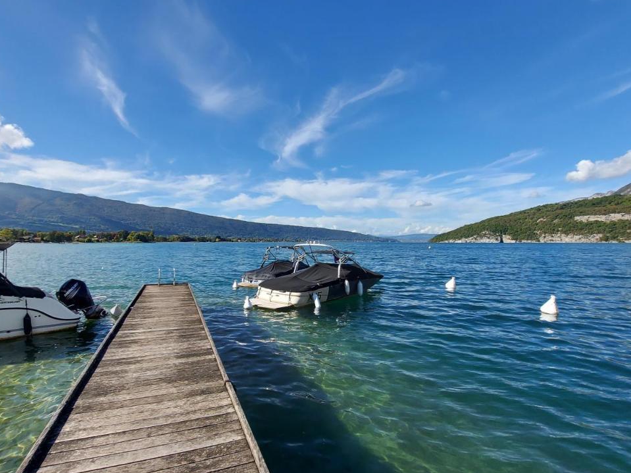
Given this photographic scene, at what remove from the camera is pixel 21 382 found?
25.8ft

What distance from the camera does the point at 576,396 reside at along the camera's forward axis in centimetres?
890

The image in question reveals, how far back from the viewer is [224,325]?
47.0 feet

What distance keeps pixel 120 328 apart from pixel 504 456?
443 inches

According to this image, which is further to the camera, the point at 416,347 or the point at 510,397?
the point at 416,347

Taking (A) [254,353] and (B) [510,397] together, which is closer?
(B) [510,397]

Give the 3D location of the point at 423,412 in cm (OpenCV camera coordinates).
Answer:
(270, 456, 772)

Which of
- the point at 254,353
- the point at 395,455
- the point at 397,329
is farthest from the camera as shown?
the point at 397,329

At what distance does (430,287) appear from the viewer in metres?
27.2

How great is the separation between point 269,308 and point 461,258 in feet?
190

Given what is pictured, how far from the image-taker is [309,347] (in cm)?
1209

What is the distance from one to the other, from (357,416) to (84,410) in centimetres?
600

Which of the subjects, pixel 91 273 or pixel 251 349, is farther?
pixel 91 273

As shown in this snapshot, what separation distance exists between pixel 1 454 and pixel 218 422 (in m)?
4.80

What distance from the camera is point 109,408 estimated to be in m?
5.04

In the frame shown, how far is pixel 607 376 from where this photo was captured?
10.2 meters

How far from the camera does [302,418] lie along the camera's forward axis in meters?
7.15

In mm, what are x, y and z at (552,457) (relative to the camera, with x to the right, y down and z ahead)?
(4791, 4597, 6401)

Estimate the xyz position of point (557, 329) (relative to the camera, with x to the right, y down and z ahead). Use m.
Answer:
(11.20, 4.54, 15.21)

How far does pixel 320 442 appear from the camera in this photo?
20.8ft

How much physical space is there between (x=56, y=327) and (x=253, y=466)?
13648 millimetres

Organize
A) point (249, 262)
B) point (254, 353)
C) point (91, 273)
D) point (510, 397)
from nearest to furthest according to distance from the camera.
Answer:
point (510, 397)
point (254, 353)
point (91, 273)
point (249, 262)

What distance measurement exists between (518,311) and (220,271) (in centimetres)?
3043
